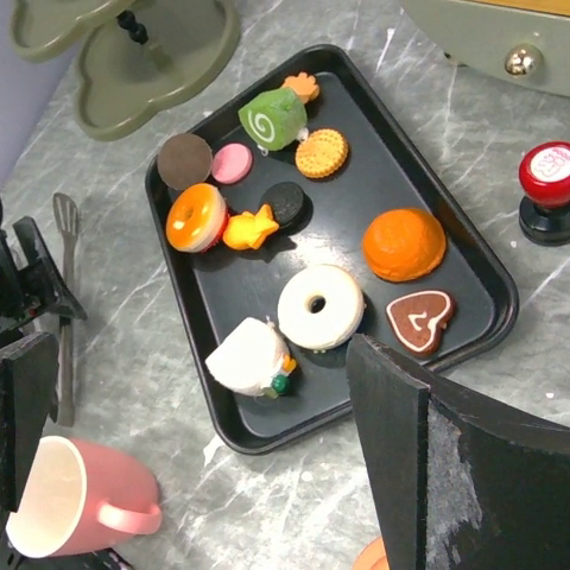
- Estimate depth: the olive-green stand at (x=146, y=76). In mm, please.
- It's 657 mm away.
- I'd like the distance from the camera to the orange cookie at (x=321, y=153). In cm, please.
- Roughly 46.7 cm.
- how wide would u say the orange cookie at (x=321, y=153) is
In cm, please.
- It's about 4.8 cm across.
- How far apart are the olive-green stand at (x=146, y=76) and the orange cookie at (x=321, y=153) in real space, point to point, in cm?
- Around 30.4 cm, point to point.
